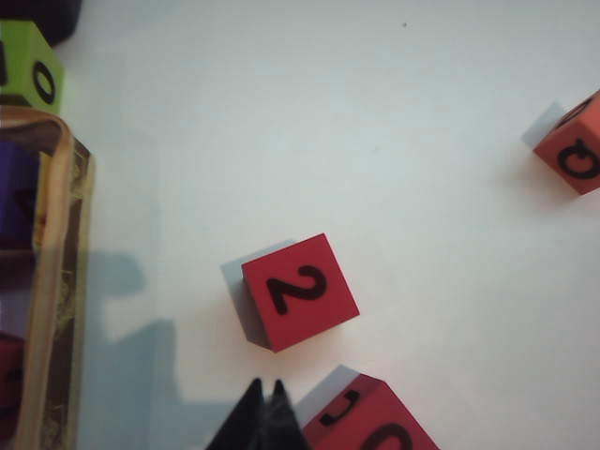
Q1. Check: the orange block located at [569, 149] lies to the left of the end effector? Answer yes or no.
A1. no

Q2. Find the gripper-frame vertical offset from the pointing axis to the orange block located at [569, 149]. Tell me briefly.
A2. Move 2.3 cm down.

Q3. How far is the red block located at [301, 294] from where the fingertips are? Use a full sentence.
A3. The red block located at [301, 294] sits 13.6 cm from the gripper's fingertips.

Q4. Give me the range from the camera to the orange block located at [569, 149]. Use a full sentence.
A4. The orange block located at [569, 149] is at a depth of 31.2 cm.

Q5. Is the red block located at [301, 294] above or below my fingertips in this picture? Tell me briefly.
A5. In the picture, the red block located at [301, 294] is above the fingertips.

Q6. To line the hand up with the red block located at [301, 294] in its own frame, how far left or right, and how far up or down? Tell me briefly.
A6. Move the gripper 0.4 cm right and 6.6 cm down.

